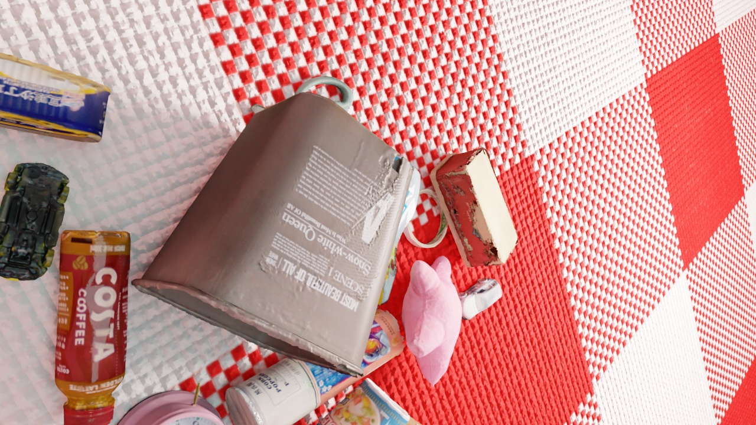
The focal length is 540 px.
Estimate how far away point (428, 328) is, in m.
0.693
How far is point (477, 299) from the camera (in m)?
0.833
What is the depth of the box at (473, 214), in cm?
80.7
